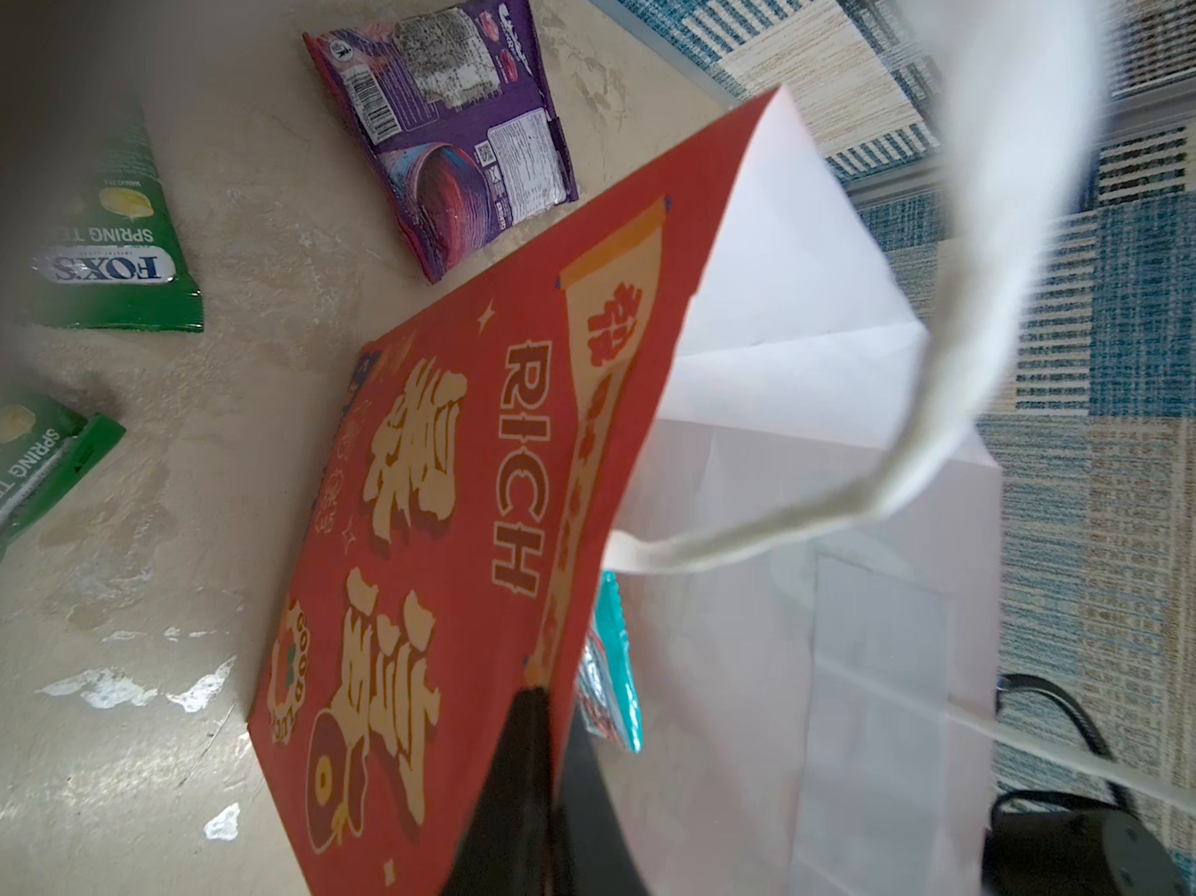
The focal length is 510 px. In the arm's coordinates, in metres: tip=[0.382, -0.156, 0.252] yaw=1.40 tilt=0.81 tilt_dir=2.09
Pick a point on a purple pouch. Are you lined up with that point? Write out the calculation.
Purple pouch: at (437, 83)
Where the gripper would land if lowered vertically: (418, 636)
Gap right in the picture ≈ 0.083 m
Gap up in the picture ≈ 0.242 m
Picture right, in the arm's axes = (cos(yaw), sin(yaw)) = (cos(1.40), sin(1.40)) = (0.170, 0.985)
Picture up, in the arm's axes = (-sin(yaw), cos(yaw)) = (-0.985, 0.170)
Move = gap right × picture right + gap up × picture up = 0.083 × (0.170, 0.985) + 0.242 × (-0.985, 0.170) = (-0.224, 0.123) m
Target = tip + move = (0.382, -0.156) + (-0.224, 0.123) = (0.158, -0.033) m
Distance to move = √((-0.224)² + 0.123²) = 0.256 m
Lined up (within 0.02 m)? 0.256 ≥ 0.02, so no
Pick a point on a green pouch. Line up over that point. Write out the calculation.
Green pouch: at (110, 277)
Where the gripper would land if lowered vertically: (418, 636)
Gap right in the picture ≈ -0.064 m
Gap up in the picture ≈ 0.111 m
Picture right, in the arm's axes = (cos(yaw), sin(yaw)) = (cos(1.40), sin(1.40)) = (0.170, 0.985)
Picture up, in the arm's axes = (-sin(yaw), cos(yaw)) = (-0.985, 0.170)
Move = gap right × picture right + gap up × picture up = -0.064 × (0.170, 0.985) + 0.111 × (-0.985, 0.170) = (-0.120, -0.044) m
Target = tip + move = (0.382, -0.156) + (-0.120, -0.044) = (0.262, -0.200) m
Distance to move = √((-0.120)² + (-0.044)²) = 0.128 m
Already lined up (within 0.02 m)? 0.128 ≥ 0.02, so no
